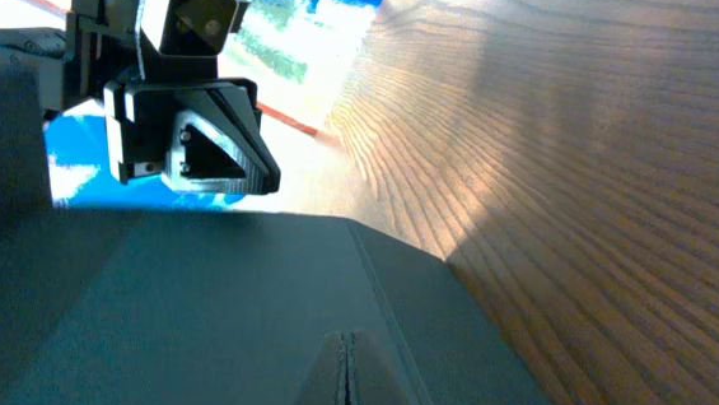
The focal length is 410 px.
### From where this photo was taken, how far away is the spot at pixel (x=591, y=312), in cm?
19 centimeters, roughly.

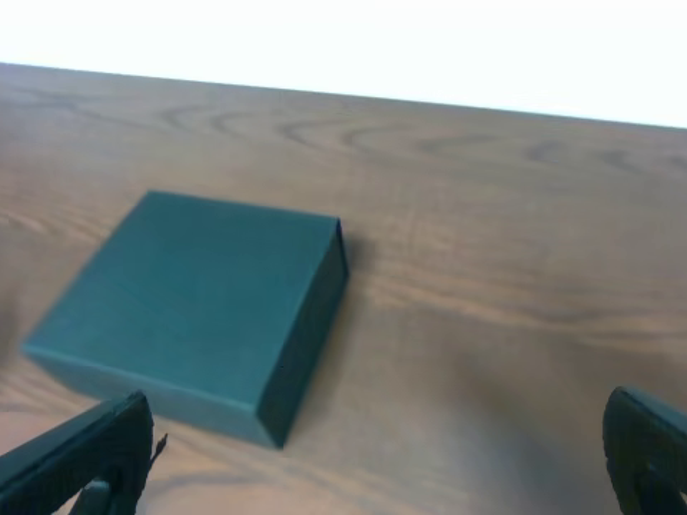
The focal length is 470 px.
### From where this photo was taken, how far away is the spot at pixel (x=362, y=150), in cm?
60 centimeters, roughly.

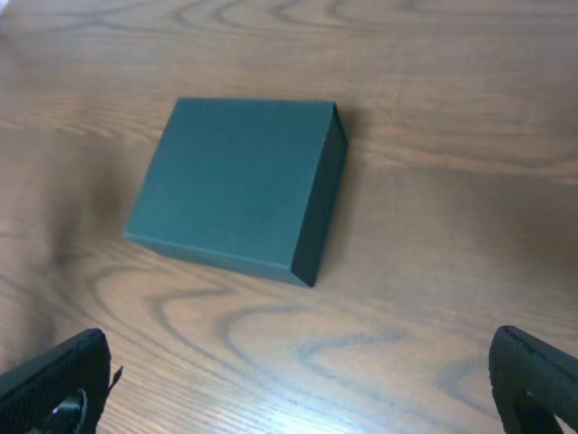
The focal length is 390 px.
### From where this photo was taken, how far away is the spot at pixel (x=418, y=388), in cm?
36 centimeters, roughly.

